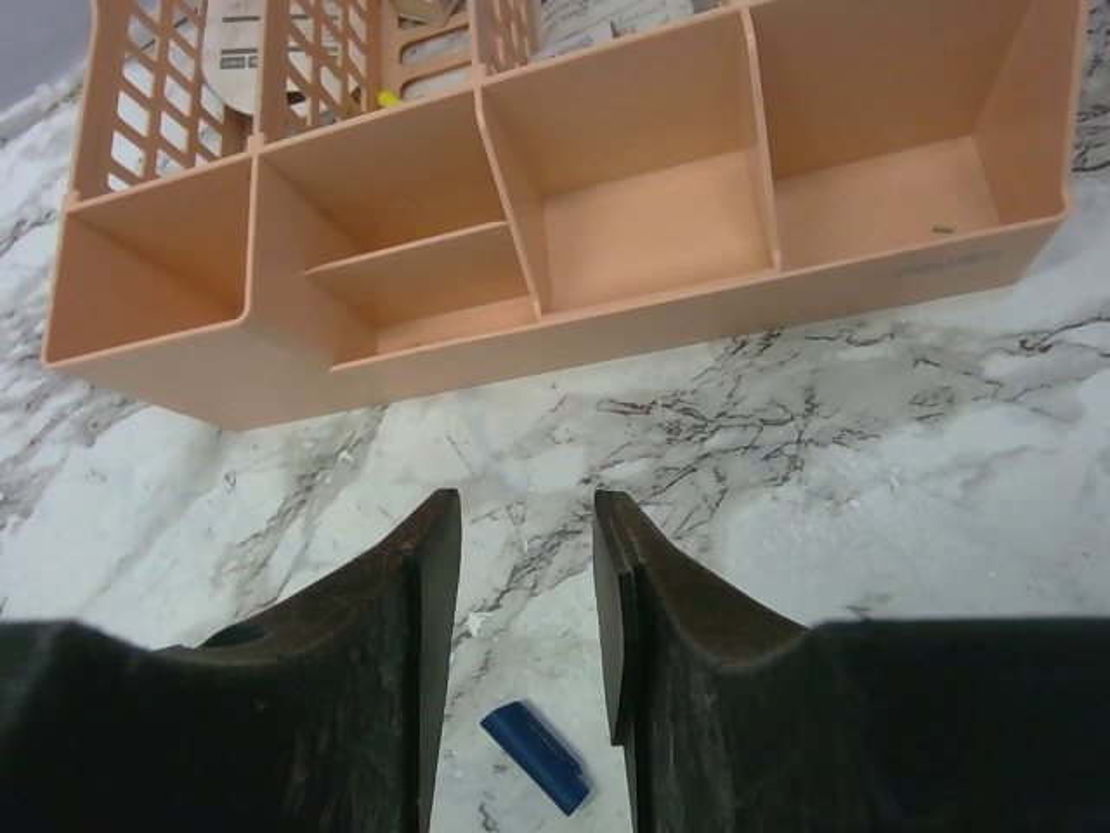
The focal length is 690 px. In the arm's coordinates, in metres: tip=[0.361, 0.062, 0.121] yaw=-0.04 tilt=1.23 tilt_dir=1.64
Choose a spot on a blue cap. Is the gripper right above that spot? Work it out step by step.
Blue cap: pixel (535, 757)
Spot straight below the gripper: (628, 561)
Offset right in the image ≈ -0.033 m
Offset up in the image ≈ -0.063 m
Image right, in the arm's axes = (cos(yaw), sin(yaw)) = (cos(-0.04), sin(-0.04)) = (0.999, -0.040)
Image up, in the arm's axes = (-sin(yaw), cos(yaw)) = (0.040, 0.999)
Move = offset right × image right + offset up × image up = -0.033 × (0.999, -0.040) + (-0.063) × (0.040, 0.999) = (-0.035, -0.062) m
Goal = tip + move = (0.361, 0.062) + (-0.035, -0.062) = (0.326, 0.000) m
Distance to move = √((-0.035)² + (-0.062)²) = 0.071 m
Lined up (within 0.02 m)? 0.071 ≥ 0.02, so no
